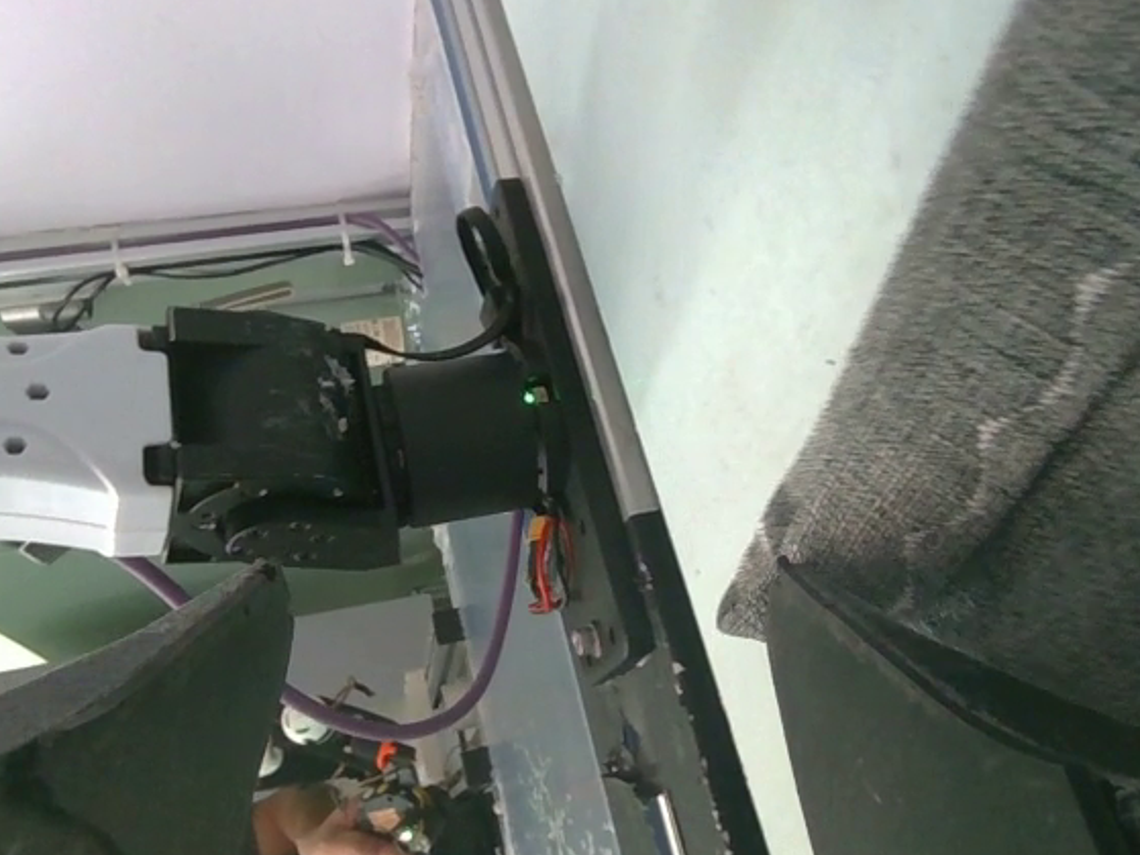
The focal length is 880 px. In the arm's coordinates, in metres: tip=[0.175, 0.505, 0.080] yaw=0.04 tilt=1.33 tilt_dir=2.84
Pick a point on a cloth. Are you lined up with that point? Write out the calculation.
Cloth: at (1090, 482)
Spot straight below the gripper: (873, 518)
Error right in the picture ≈ 0.047 m
Error up in the picture ≈ 0.038 m
Picture right, in the arm's axes = (cos(yaw), sin(yaw)) = (cos(0.04), sin(0.04)) = (0.999, 0.040)
Picture up, in the arm's axes = (-sin(yaw), cos(yaw)) = (-0.040, 0.999)
Move = error right × picture right + error up × picture up = 0.047 × (0.999, 0.040) + 0.038 × (-0.040, 0.999) = (0.045, 0.040) m
Target = tip + move = (0.175, 0.505) + (0.045, 0.040) = (0.220, 0.545) m
Distance to move = √(0.045² + 0.040²) = 0.060 m
Lined up (within 0.02 m)? 0.060 ≥ 0.02, so no
